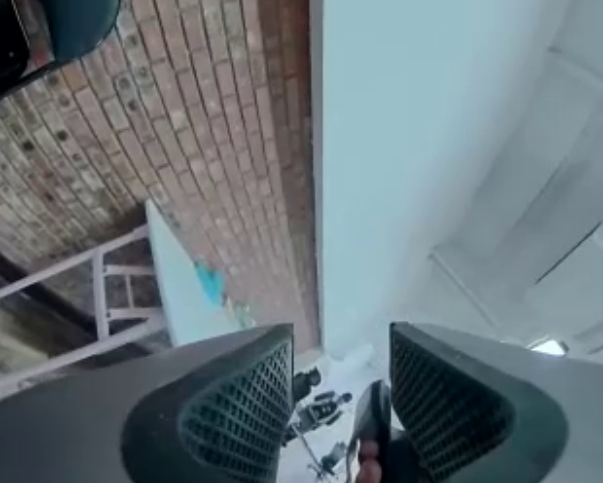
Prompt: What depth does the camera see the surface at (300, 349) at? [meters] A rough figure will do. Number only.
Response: 3.91

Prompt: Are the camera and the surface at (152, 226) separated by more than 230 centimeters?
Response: no

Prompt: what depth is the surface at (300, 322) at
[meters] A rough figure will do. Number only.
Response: 3.00

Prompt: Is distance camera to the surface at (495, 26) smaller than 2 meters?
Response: yes

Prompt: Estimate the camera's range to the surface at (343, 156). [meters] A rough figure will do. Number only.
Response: 1.15

